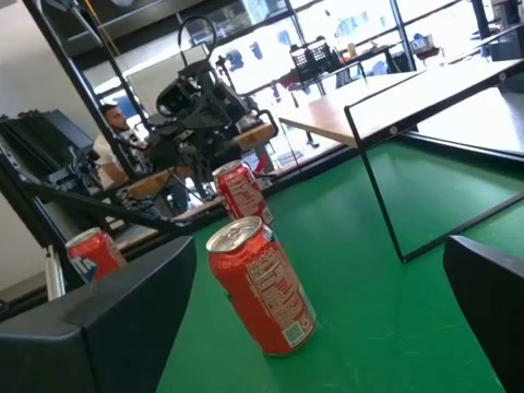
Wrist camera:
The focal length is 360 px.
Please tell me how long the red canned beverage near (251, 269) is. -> 5.2 inches
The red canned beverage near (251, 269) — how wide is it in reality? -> 2.4 inches
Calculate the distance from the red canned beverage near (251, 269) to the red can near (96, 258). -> 11.4 inches
